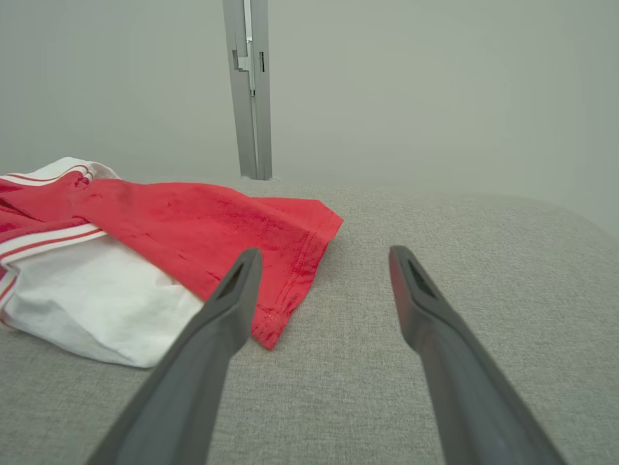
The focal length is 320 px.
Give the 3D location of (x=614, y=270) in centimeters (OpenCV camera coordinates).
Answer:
(30.5, 3.8, 30.5)

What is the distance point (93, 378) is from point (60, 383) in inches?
0.73

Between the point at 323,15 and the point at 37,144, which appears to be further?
the point at 37,144

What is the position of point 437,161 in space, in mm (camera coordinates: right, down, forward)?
(286, -159, 705)

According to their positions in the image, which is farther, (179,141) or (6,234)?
(179,141)

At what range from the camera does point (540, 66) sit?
1.934 ft

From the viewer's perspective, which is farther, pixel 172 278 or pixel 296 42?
pixel 296 42

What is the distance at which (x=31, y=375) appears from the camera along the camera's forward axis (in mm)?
189

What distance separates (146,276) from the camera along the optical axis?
0.694ft

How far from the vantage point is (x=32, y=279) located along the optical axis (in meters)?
0.19

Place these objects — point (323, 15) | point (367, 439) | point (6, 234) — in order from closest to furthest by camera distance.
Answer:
point (367, 439), point (6, 234), point (323, 15)

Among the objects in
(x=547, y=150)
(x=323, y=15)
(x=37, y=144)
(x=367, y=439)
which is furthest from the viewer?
(x=37, y=144)

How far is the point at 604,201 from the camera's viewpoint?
0.72 metres

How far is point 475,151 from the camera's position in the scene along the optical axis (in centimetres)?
68.6

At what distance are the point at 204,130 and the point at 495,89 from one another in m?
0.61

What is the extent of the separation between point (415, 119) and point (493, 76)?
0.16 m

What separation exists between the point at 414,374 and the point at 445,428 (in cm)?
14.9

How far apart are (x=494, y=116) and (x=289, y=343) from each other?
0.66 metres

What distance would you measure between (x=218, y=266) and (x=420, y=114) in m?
0.58

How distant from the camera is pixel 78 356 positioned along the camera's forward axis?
200mm

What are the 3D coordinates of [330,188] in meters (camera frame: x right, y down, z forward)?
(0.029, -0.059, 0.430)

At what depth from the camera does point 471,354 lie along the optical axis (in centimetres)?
6.7

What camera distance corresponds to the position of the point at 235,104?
0.68 metres
